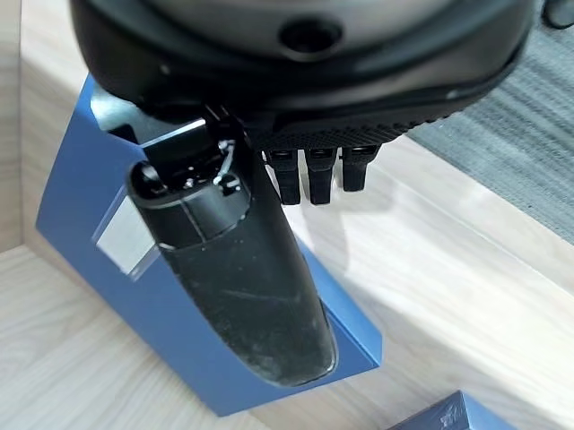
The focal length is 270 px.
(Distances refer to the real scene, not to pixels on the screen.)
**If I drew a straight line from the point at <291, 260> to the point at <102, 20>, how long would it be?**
5.9 centimetres

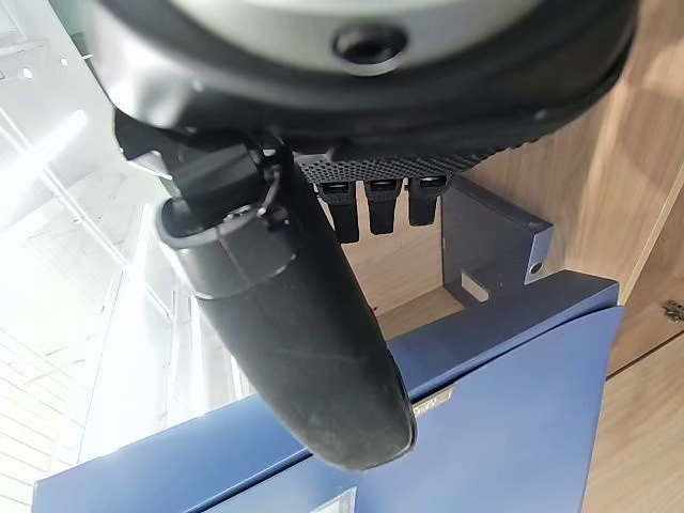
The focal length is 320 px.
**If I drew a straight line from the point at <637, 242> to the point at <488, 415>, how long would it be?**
37.1 centimetres

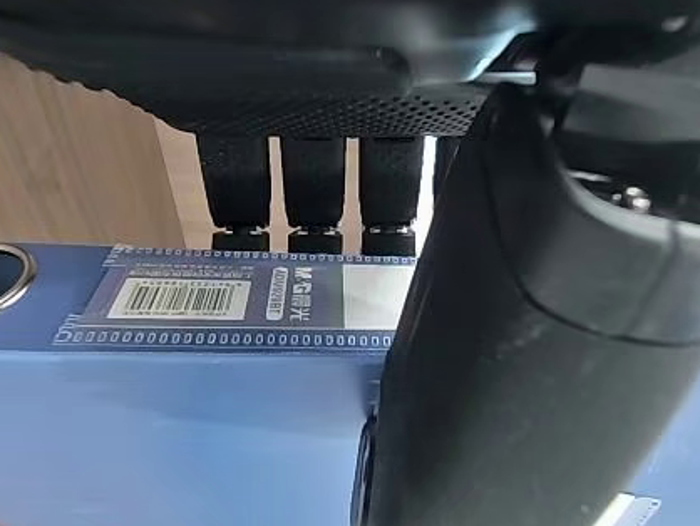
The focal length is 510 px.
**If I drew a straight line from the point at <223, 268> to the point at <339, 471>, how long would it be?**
5.5 centimetres

